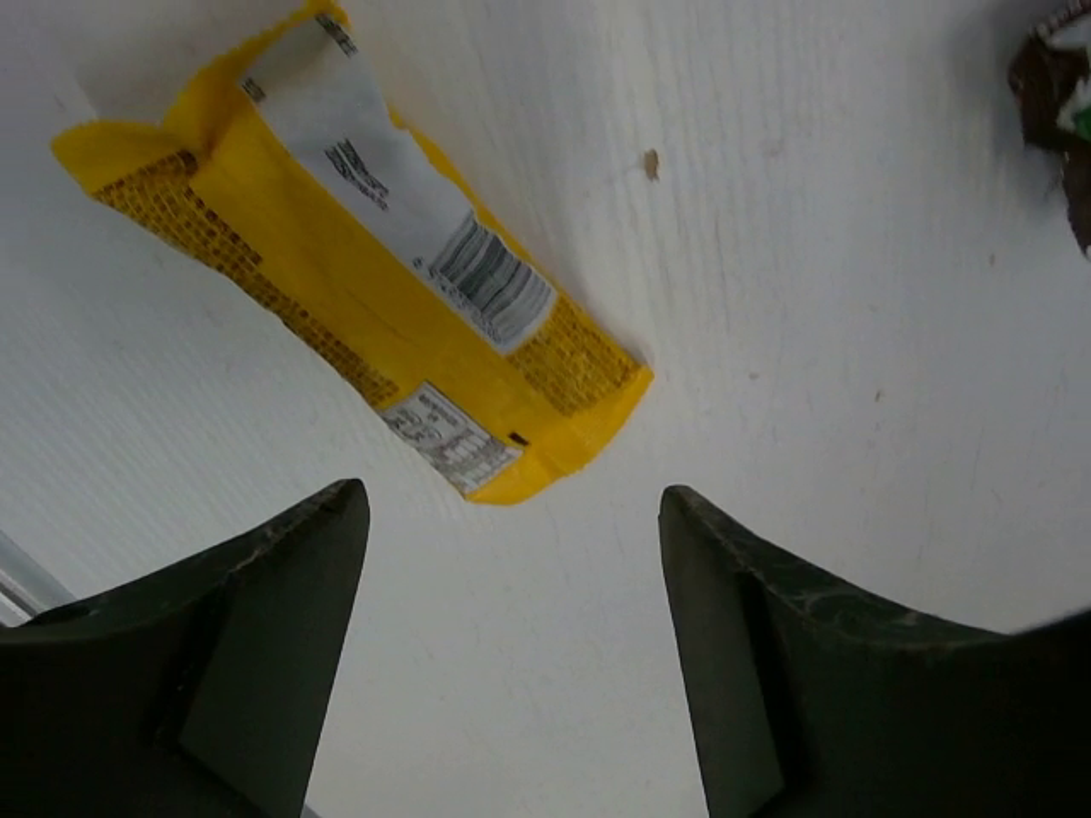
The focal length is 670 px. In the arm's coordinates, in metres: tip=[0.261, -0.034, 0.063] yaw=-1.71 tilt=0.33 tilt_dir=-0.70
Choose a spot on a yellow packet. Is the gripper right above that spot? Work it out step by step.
Yellow packet: at (278, 174)
Where the gripper would land: (493, 422)
Offset right in the picture ≈ -0.039 m
Offset up in the picture ≈ 0.064 m
Picture right, in the arm's axes = (cos(yaw), sin(yaw)) = (cos(-1.71), sin(-1.71)) = (-0.139, -0.990)
Picture up, in the arm's axes = (-sin(yaw), cos(yaw)) = (0.990, -0.139)
Move = offset right · picture right + offset up · picture up = -0.039 · (-0.139, -0.990) + 0.064 · (0.990, -0.139) = (0.069, 0.030) m
New position = tip + move = (0.261, -0.034) + (0.069, 0.030) = (0.330, -0.004) m
Distance to move = √(0.069² + 0.030²) = 0.075 m
Lined up (within 0.02 m)? 0.075 ≥ 0.02, so no
